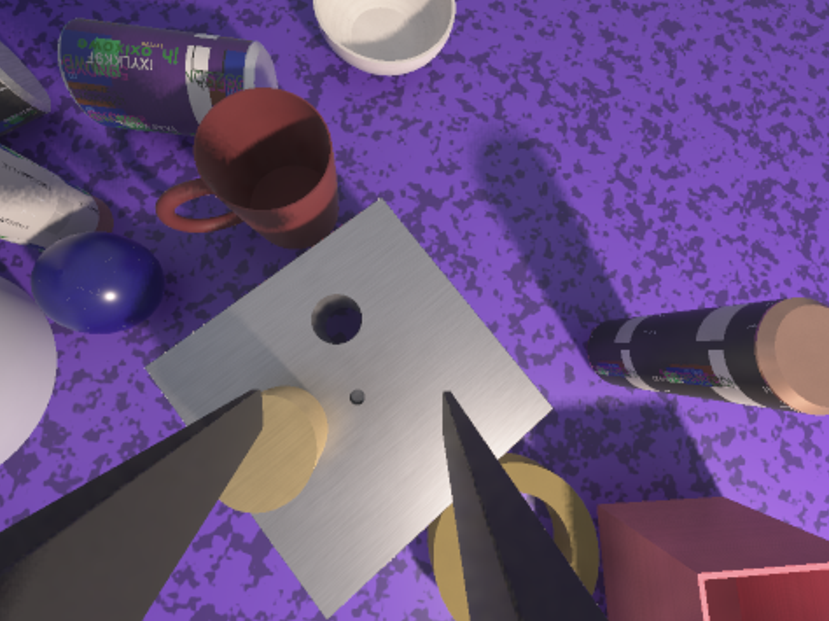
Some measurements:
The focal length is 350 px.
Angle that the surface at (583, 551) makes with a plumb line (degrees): 90 deg
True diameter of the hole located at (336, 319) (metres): 0.030 m
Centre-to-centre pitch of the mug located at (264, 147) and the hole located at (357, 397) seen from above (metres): 0.149 m
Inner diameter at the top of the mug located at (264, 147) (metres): 0.074 m
